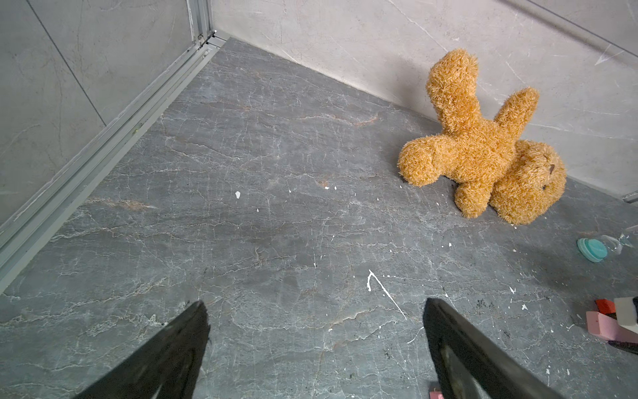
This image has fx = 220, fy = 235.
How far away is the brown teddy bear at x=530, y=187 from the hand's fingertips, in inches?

~17.0in

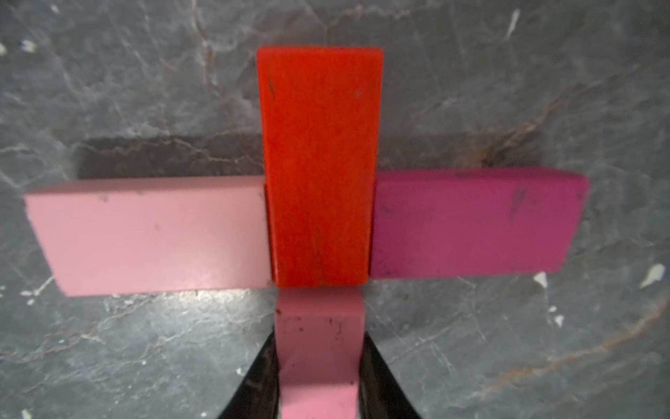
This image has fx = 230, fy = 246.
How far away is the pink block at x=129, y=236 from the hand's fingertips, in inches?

~3.0in

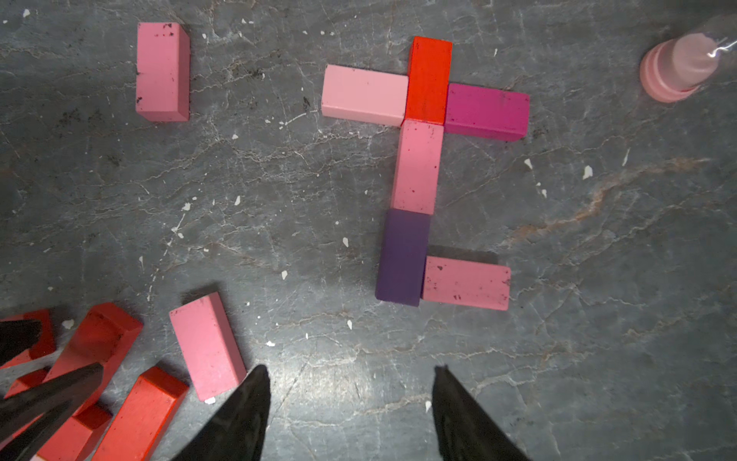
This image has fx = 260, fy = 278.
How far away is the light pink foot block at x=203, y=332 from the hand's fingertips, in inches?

~5.0in

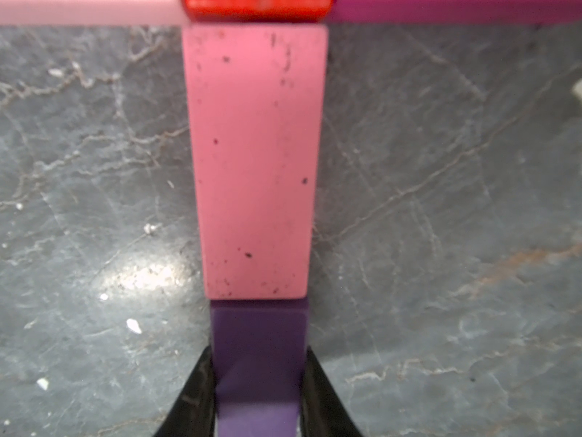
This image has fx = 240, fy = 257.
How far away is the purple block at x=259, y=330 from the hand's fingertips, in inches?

~1.2in

